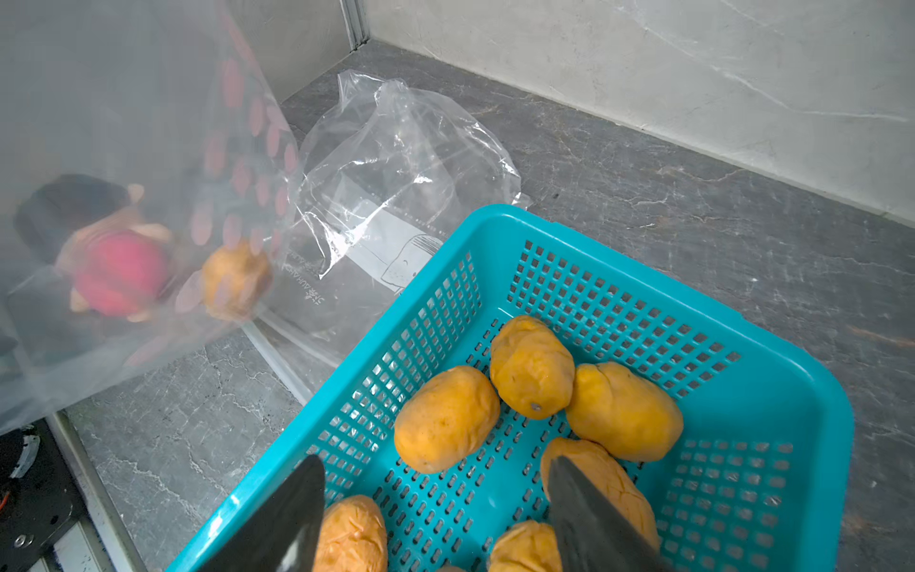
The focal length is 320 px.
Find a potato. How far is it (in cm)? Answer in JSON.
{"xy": [443, 425], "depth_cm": 23.9}
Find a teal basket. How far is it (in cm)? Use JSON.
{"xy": [745, 491], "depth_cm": 19.8}
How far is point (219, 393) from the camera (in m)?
0.325
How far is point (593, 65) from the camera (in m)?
0.472
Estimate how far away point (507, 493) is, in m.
0.263
